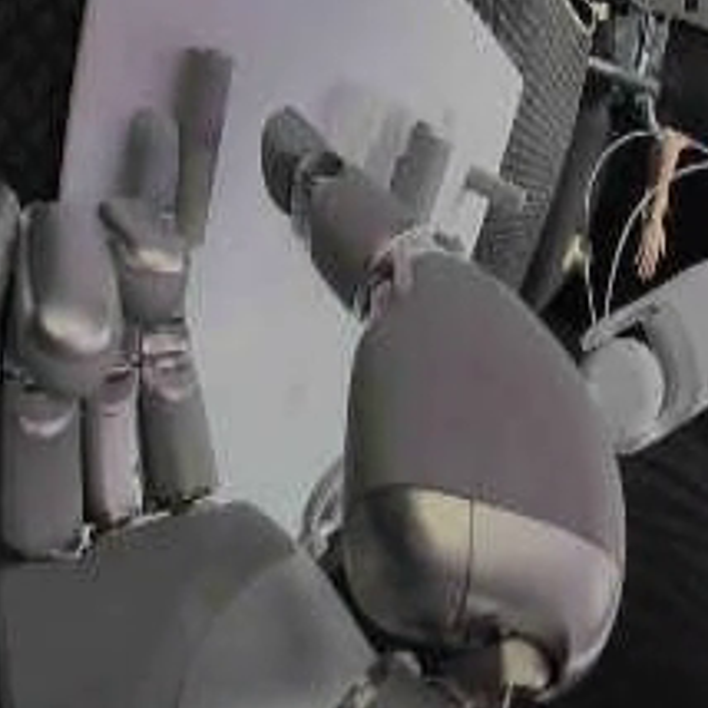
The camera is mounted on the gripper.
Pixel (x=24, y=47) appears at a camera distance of 3.1 inches.
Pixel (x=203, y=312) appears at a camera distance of 6.7 inches.
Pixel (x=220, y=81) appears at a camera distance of 4.3 inches.
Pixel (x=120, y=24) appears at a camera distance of 3.7 inches.
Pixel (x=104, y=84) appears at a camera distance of 3.8 inches.
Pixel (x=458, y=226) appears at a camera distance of 13.9 inches.
